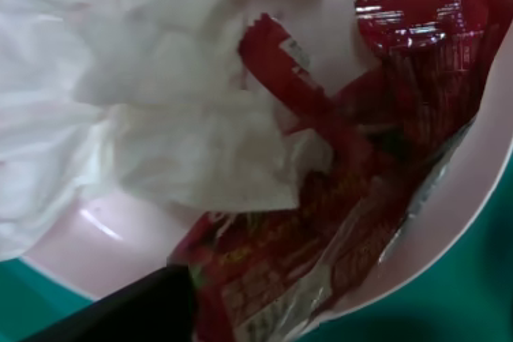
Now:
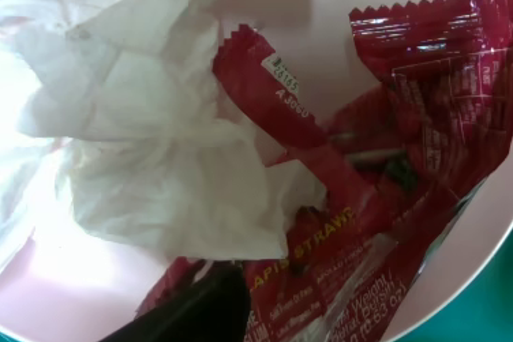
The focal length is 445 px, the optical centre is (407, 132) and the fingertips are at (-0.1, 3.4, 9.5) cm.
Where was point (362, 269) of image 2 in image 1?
[360, 208]
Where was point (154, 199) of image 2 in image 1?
[186, 161]
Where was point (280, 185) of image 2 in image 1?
[294, 147]
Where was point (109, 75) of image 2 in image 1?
[154, 50]
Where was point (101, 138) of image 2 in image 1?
[145, 104]
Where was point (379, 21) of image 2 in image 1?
[379, 8]
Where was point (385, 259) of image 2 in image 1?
[382, 207]
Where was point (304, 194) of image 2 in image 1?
[314, 158]
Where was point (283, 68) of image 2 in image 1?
[297, 49]
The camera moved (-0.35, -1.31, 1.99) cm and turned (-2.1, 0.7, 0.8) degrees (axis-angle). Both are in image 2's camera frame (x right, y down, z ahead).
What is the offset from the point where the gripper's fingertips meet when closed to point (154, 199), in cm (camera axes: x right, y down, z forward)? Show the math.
In image 1: (186, 161)
Lens distortion: small
With the camera's turn undone = (186, 161) rotated by (2.1, -0.7, -0.8) degrees = (180, 148)
Disparity in y = 148 − 199 = -51 px
Pixels from centre = 148 − 132 = 16 px
Depth = (focal length × move down − pixels from centre × move ahead) ÷ disparity = (445 × (-1.31) − 16 × 1.99) ÷ (-51) = (-582.95 − 31.84) ÷ (-51) = -614.79 ÷ (-51) = 12.1 cm
Right of the camera = (x − centre x) × depth ÷ focal length = (154 − 407) × 12.1 ÷ 445 = -6.9 cm
Down from the camera = (y − centre y) × depth ÷ focal length = (199 − 132) × 12.1 ÷ 445 = 1.8 cm
From the fingertips = (right, down, depth) − fingertips = (-6.9, 1.8, 12.1) − (-0.1, 3.4, 9.5) = (-6.8, -1.6, 2.6) cm
If I closed now, would that point be between the fingertips? no
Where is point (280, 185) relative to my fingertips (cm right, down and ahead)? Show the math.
In image 1: (294, 147)
Lens distortion: small
With the camera's turn undone = (294, 147) rotated by (2.1, -0.7, -0.8) degrees = (288, 132)
Disparity in y = 132 − 185 = -53 px
Pixels from centre = 132 − 132 = 0 px
Depth = (focal length × move down − pixels from centre × move ahead) ÷ disparity = (445 × (-1.31) − 0 × 1.99) ÷ (-53) = (-582.95 − 0) ÷ (-53) = -582.95 ÷ (-53) = 11.0 cm
Right of the camera = (x − centre x) × depth ÷ focal length = (280 − 407) × 11.0 ÷ 445 = -3.1 cm
Down from the camera = (y − centre y) × depth ÷ focal length = (185 − 132) × 11.0 ÷ 445 = 1.3 cm
From the fingertips = (right, down, depth) − fingertips = (-3.1, 1.3, 11.0) − (-0.1, 3.4, 9.5) = (-3.0, -2.1, 1.5) cm
If I closed now, would that point be between the fingertips? no
